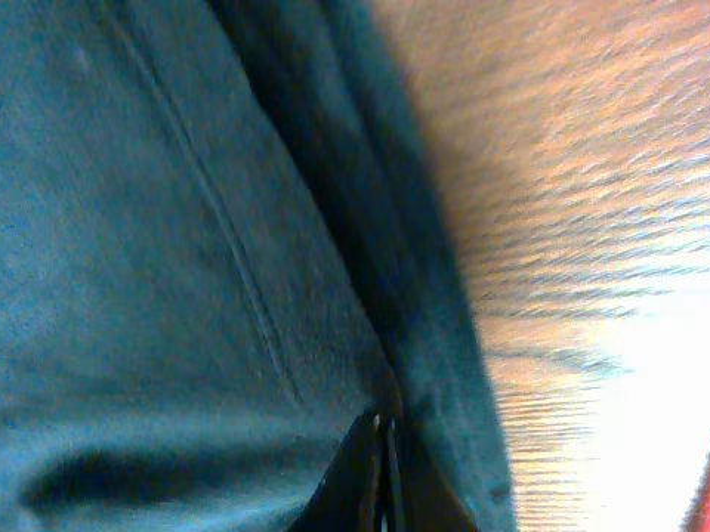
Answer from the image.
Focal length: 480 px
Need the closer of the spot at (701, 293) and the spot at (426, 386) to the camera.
the spot at (701, 293)
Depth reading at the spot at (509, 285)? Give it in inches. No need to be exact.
4 in
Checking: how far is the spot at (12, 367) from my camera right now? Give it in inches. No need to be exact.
7 in
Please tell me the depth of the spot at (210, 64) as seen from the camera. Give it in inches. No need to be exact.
5 in
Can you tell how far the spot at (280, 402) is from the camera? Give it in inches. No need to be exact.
6 in
